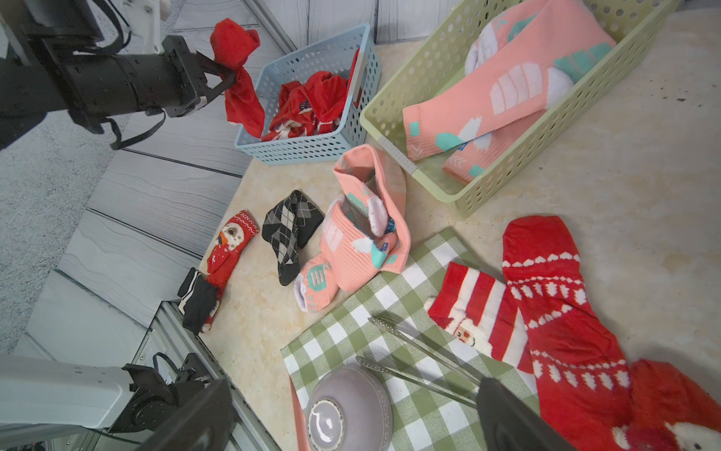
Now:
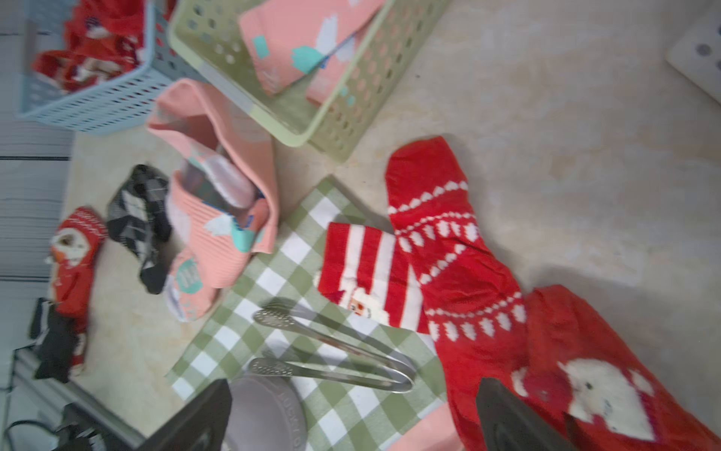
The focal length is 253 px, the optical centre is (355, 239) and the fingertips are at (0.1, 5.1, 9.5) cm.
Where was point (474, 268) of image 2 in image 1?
[579, 328]
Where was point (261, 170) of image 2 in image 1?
[401, 212]
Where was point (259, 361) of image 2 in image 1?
[361, 359]
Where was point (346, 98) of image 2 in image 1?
[488, 176]
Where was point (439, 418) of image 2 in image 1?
out of view
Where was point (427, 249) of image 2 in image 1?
[535, 302]
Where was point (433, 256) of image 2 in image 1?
[540, 308]
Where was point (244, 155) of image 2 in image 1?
[393, 200]
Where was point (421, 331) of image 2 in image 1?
[521, 368]
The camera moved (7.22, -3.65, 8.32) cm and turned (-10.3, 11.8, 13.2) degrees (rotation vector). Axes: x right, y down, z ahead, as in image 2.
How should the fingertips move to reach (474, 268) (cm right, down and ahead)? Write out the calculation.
Match in image 1: (579, 328)
Lens distortion: small, but non-square pixels can throw off triangulation
Estimated depth ≈ 20.9 cm
Right of the camera ≈ 9.9 cm
Down from the camera ≈ 2.2 cm
Offset = (right, down, depth) − fingertips = (9.9, 2.2, 20.9) − (0.1, 5.1, 9.5) = (9.8, -2.9, 11.4) cm
Would closing now pinch that exact spot? no
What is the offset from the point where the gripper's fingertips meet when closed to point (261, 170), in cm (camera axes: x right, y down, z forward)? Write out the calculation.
Match in image 1: (401, 212)
Lens distortion: small
Without the rotation = (401, 212) rotated by (10.3, -11.8, -13.2) degrees = (337, 161)
Parallax in x = 337 − 261 = 76 px
Pixels from centre = 337 − 355 = -18 px
Depth = (focal length × move right − pixels from centre × move ahead) ÷ parallax = (253 × 7.22 − (-18) × 8.32) ÷ 76 = (1826.66 − (-149.76)) ÷ 76 = 1976.42 ÷ 76 = 26.0 cm
Right of the camera ≈ -9.7 cm
Down from the camera ≈ -6.6 cm
Offset = (right, down, depth) − fingertips = (-9.7, -6.6, 26.0) − (0.1, 5.1, 9.5) = (-9.8, -11.7, 16.5) cm
Would closing now pinch that exact spot? no
